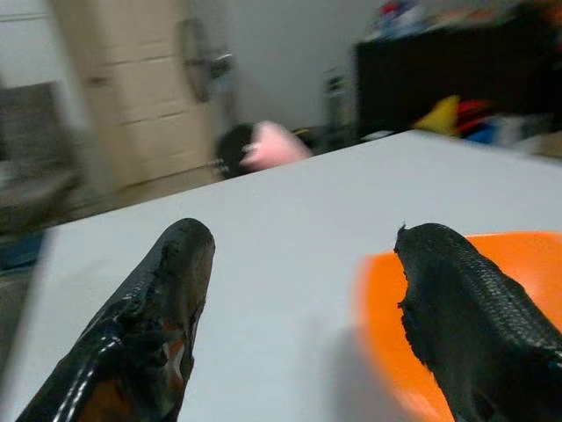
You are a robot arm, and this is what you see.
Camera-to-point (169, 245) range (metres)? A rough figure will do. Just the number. 0.08
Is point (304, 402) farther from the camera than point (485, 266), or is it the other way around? point (304, 402)
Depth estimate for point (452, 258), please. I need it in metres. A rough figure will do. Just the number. 0.07
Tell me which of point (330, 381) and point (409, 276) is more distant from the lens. point (330, 381)
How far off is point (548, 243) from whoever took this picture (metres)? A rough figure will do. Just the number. 0.23
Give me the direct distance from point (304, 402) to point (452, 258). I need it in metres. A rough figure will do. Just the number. 0.18
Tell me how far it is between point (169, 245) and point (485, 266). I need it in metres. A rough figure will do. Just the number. 0.07
